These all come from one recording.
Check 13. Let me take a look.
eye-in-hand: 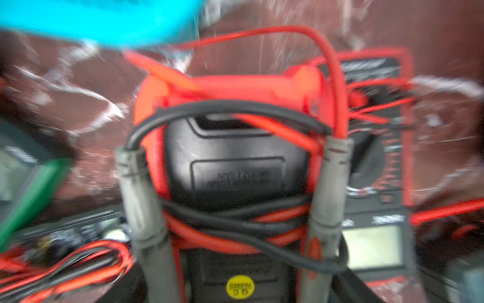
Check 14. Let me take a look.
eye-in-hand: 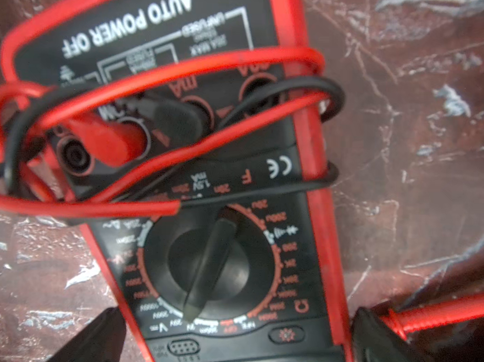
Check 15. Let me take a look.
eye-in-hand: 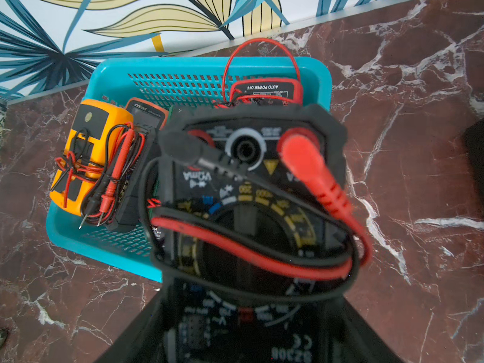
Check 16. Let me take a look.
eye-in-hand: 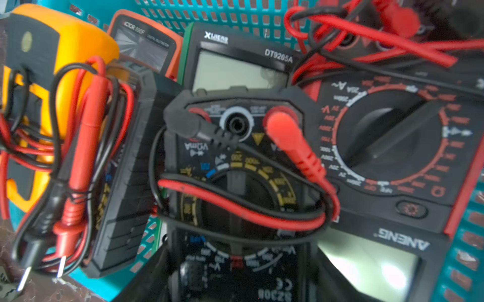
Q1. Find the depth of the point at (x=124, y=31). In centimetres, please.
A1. about 15.1 cm

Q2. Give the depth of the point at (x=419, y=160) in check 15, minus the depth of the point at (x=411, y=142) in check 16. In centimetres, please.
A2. 19.2 cm

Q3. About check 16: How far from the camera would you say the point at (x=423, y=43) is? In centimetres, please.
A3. about 6.9 cm

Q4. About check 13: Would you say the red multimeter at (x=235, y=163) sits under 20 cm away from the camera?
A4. yes

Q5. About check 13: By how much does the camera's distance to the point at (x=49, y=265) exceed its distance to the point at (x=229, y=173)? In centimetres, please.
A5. about 7.9 cm

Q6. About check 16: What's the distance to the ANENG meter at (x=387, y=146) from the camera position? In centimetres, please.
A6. about 8.6 cm

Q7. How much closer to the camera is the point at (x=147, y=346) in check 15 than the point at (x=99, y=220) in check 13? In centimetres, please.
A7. 8.6 cm

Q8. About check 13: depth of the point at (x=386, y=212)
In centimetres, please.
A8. about 14.2 cm

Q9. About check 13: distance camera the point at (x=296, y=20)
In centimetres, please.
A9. about 16.5 cm

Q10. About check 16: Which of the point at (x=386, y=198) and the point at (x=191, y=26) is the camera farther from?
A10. the point at (x=191, y=26)

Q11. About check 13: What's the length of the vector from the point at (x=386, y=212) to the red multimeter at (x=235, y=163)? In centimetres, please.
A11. about 15.2 cm

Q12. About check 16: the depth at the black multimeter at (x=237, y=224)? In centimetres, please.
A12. about 7.0 cm

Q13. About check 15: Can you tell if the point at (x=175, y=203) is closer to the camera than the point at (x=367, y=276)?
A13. yes

